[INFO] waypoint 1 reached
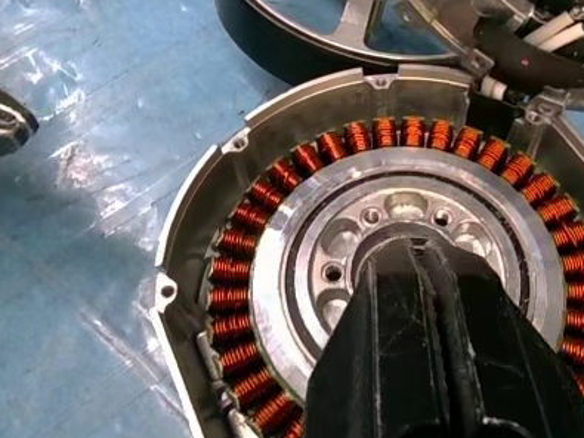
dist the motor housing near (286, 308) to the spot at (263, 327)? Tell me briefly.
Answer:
Approximately 0.005 m.
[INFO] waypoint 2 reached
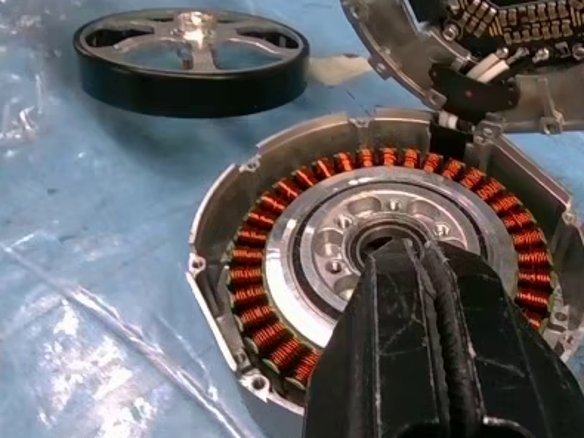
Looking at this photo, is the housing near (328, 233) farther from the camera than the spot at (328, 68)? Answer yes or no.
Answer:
No
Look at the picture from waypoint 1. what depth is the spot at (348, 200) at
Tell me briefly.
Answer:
About 0.118 m.
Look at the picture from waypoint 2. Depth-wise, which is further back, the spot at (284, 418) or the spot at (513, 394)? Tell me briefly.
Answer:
Probably the spot at (284, 418).
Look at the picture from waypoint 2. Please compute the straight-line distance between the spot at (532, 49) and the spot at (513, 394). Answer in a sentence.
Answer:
It's about 0.101 m.
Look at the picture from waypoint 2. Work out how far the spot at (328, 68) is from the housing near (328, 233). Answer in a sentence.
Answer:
My estimate is 0.116 m.
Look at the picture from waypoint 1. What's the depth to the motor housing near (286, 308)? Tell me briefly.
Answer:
Roughly 0.110 m from the viewpoint.
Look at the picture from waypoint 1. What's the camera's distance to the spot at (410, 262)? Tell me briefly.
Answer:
Roughly 0.088 m from the viewpoint.
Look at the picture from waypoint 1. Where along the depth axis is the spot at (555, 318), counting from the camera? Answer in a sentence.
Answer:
It's about 0.104 m away.
